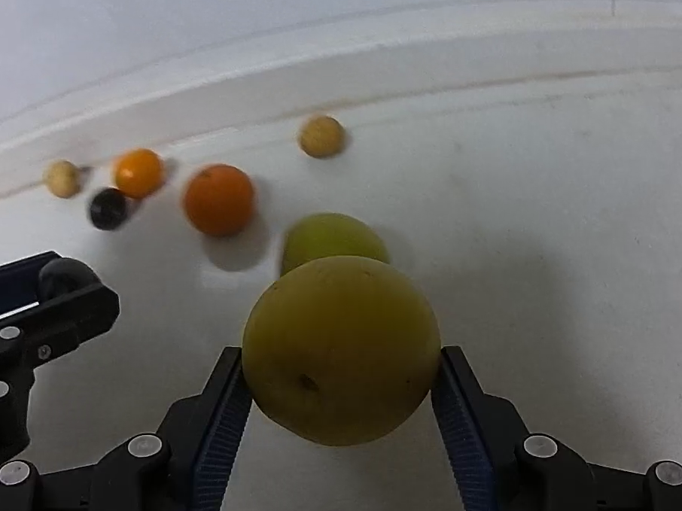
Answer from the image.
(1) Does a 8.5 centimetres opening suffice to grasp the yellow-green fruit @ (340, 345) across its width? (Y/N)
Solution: Y
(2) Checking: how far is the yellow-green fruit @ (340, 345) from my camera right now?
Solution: around 9.6 centimetres
